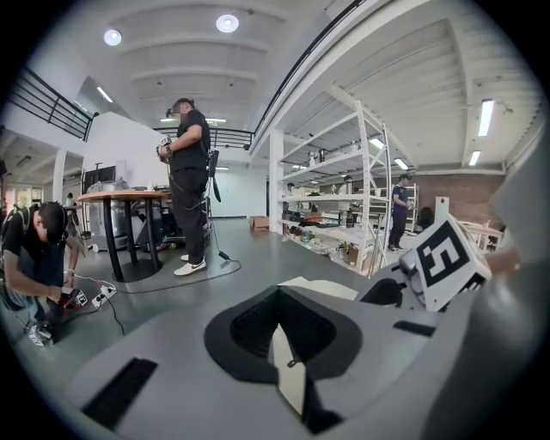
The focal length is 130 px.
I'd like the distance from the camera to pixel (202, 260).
about 1.099 m
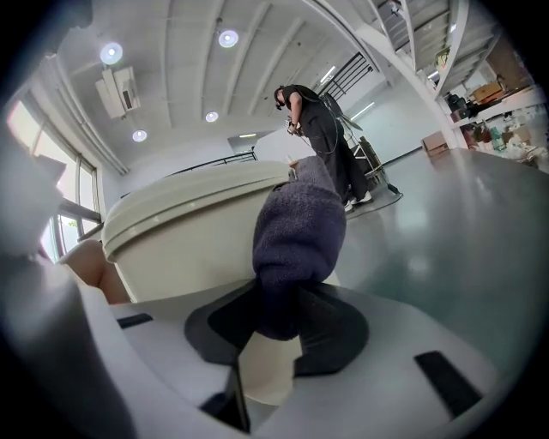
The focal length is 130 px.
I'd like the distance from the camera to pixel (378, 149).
about 3.694 m
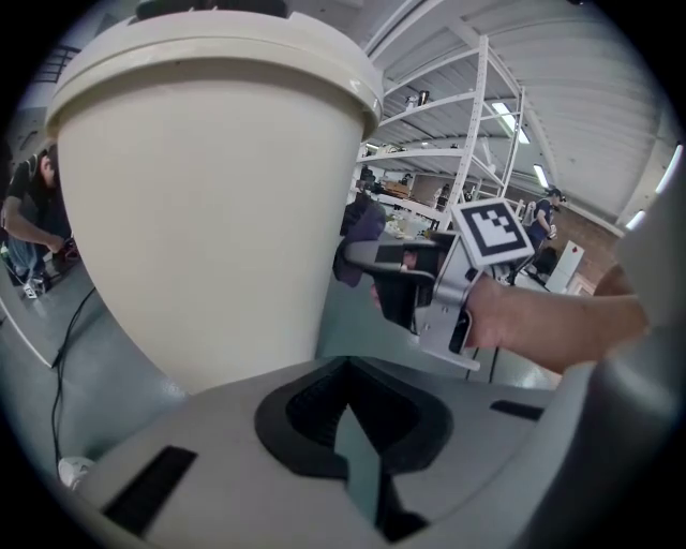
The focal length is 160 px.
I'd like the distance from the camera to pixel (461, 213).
about 0.119 m
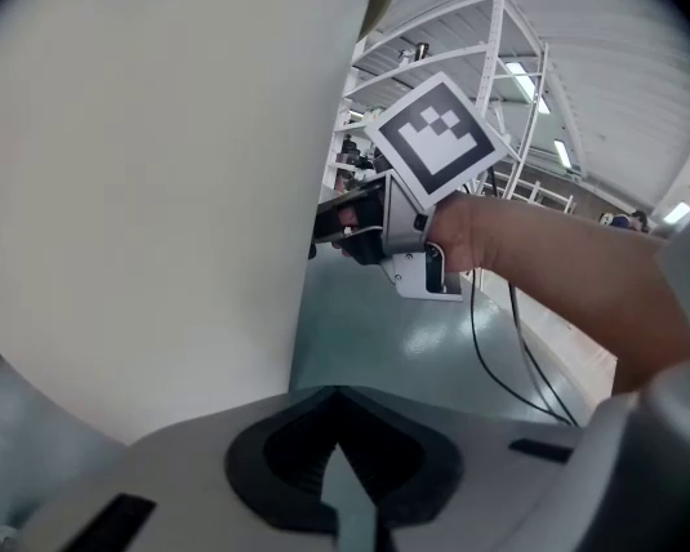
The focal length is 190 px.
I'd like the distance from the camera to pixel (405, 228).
about 0.119 m
